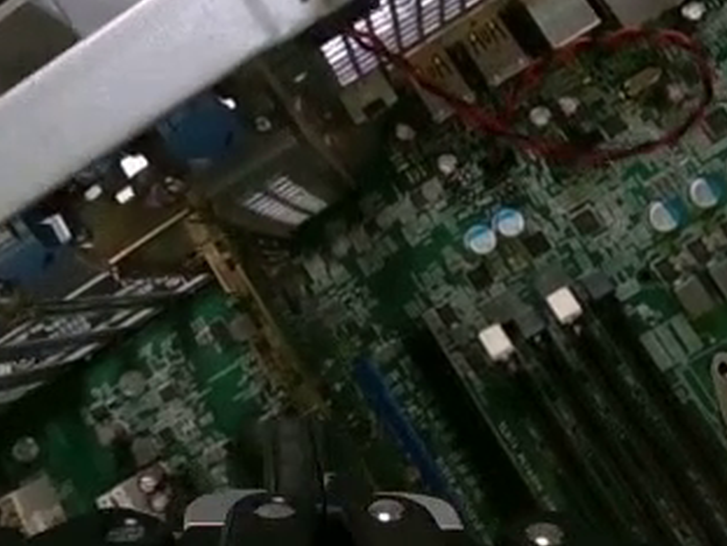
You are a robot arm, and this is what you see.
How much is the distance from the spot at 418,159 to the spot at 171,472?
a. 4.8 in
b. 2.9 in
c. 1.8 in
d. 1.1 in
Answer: a
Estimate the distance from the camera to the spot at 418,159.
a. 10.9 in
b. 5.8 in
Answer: a
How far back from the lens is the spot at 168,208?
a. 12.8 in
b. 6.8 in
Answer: b
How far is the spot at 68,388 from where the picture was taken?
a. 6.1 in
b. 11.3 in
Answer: b
